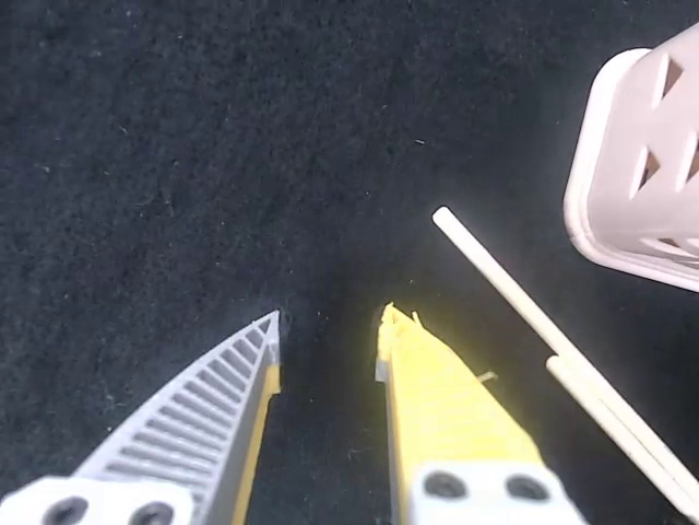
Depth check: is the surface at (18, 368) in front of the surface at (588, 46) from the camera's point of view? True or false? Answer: true
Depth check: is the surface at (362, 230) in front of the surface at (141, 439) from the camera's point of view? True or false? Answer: false
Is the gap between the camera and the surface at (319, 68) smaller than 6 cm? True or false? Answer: false
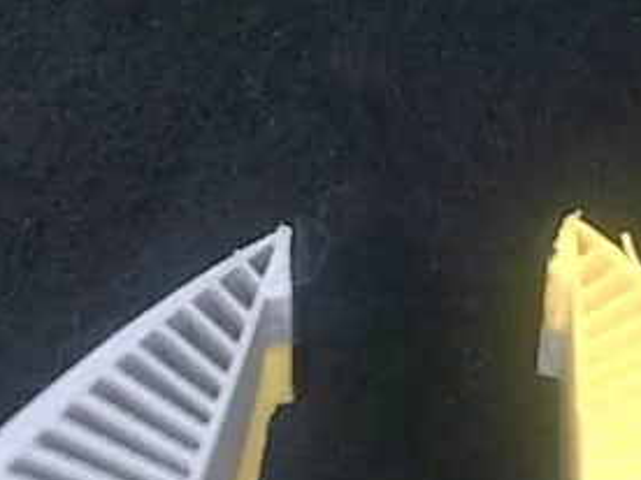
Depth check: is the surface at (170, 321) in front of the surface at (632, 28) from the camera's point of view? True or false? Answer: true
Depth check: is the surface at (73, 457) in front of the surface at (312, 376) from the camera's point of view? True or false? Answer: true
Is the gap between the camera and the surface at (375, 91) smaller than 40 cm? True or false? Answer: true
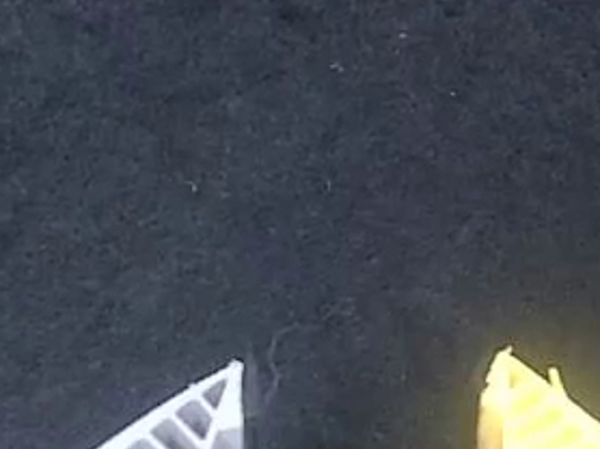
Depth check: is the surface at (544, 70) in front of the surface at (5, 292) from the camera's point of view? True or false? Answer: false
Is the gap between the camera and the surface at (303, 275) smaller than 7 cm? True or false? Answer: false
